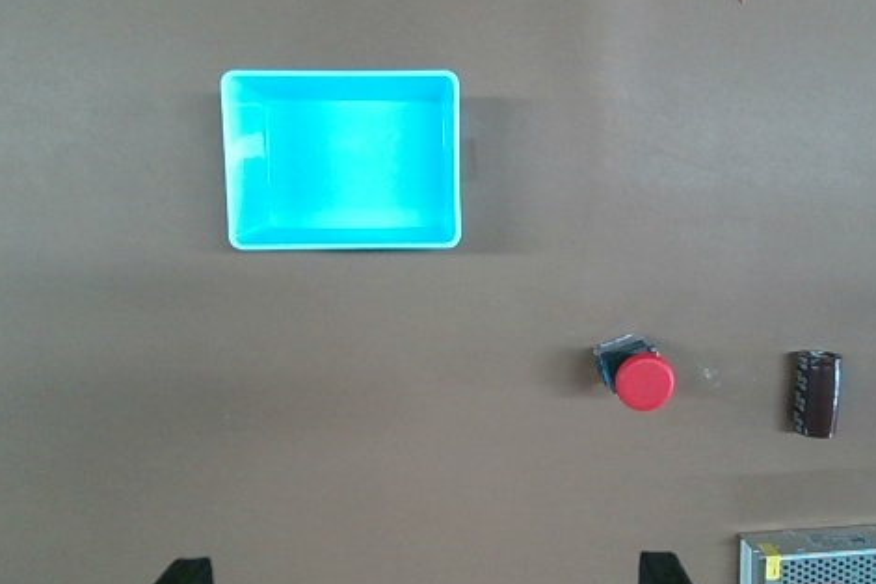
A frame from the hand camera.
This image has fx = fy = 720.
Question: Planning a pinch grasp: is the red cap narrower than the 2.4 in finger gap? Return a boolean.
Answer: True

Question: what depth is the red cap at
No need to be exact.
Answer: 18 in.

